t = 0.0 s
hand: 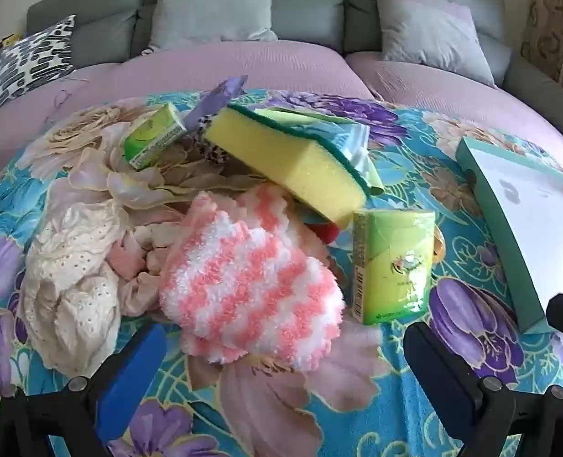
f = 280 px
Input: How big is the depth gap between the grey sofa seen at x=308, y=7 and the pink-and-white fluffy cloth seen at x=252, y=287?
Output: 61.1 centimetres.
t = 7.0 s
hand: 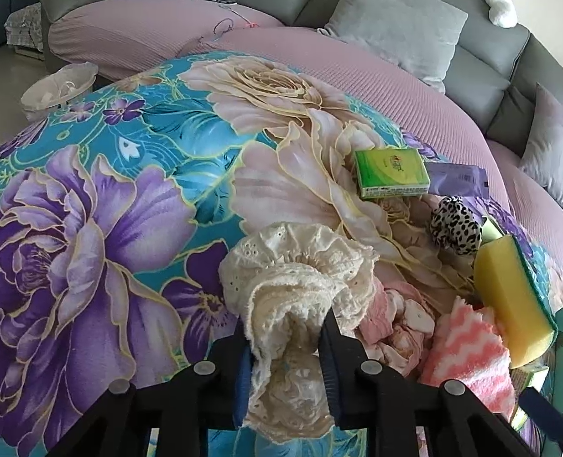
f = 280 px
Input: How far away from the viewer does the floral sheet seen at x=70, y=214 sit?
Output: 15.3 centimetres.
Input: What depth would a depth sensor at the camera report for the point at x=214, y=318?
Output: 14.7 centimetres.
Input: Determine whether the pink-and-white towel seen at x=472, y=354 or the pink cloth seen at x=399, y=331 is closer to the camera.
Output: The pink-and-white towel.
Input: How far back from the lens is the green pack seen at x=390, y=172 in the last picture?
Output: 23.1 centimetres.
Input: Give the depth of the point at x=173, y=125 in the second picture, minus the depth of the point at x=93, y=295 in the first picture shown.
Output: 10.6 centimetres.
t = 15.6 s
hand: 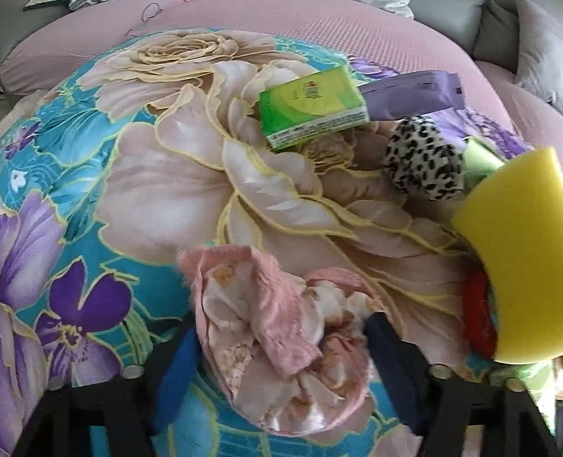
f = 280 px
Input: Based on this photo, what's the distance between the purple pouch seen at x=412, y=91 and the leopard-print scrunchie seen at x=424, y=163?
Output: 6.2 centimetres.
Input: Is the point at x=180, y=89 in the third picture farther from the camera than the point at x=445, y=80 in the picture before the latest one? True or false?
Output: False.
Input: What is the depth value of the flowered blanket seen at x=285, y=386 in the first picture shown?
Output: 13.0 centimetres.
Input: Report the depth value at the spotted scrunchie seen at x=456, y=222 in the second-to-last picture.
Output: 20.2 centimetres.
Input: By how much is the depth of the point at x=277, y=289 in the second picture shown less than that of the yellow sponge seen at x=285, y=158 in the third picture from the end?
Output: 2.5 centimetres.
